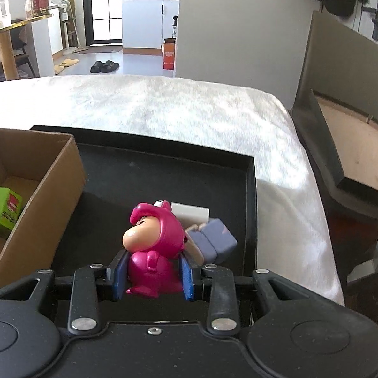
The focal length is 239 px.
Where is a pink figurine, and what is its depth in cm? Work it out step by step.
Position in the image: (152, 243)
Edges: (151, 204), (158, 294)
Span in pixels = sqrt((158 - 151)^2 + (294 - 204)^2) = 90 px
Actual span ≈ 4.8 cm
Distance = focal length * actual span / span in pixels = 239 * 4.8 / 90 = 12.7 cm
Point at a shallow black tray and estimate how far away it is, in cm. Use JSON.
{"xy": [147, 166], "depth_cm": 34.8}
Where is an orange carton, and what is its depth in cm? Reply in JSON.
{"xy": [168, 53], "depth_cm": 176.8}
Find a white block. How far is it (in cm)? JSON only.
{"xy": [191, 211], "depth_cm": 25.5}
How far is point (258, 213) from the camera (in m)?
0.290
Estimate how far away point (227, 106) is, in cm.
50.4
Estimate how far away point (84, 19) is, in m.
2.325
